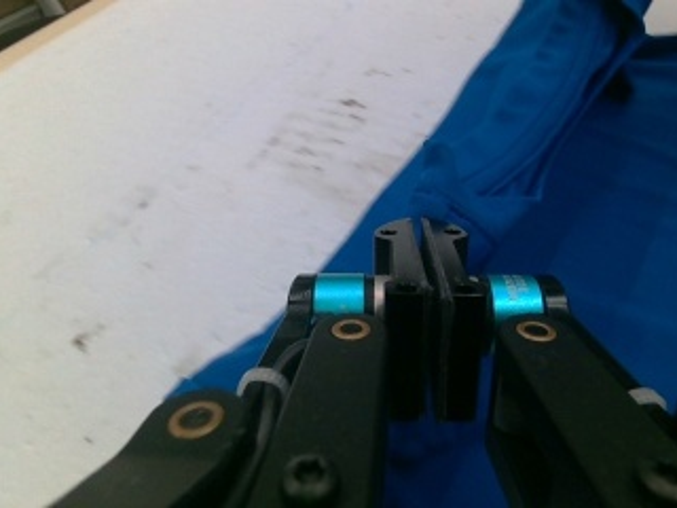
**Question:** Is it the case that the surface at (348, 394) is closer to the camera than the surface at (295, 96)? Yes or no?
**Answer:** yes

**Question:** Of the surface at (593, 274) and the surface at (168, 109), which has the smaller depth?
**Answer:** The surface at (593, 274) is nearer.

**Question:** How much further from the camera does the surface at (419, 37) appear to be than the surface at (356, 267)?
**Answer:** The surface at (419, 37) sits 4.2 inches further back.

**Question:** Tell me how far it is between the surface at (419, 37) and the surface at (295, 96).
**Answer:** Looks like 3.8 inches.

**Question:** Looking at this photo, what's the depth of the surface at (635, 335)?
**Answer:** Its depth is about 6.3 inches.

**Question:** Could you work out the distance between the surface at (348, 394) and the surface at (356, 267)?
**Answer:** 5.3 inches

